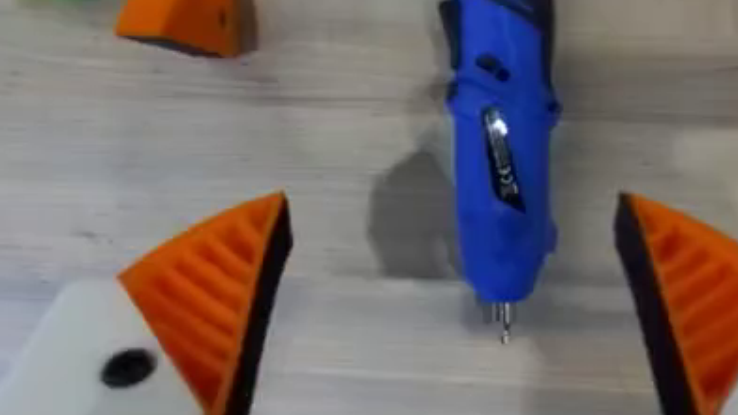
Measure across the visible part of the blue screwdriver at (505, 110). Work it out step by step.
Physical span ≈ 5.1 cm
Endpoints: (453, 114), (558, 107)
Span in the image = √((558 − 453)² + (114 − 107)²) = 105 px
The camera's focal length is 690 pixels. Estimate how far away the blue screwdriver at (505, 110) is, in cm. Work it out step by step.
Distance = focal length × physical span / span in the image = 690 × 5.1 / 105 = 33.5 cm
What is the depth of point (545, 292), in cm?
37.0
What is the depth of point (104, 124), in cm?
37.0
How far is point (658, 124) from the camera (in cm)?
36.0
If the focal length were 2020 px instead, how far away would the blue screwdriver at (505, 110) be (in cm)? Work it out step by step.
Distance = focal length × physical span / span in the image = 2020 × 5.1 / 105 = 98.1 cm
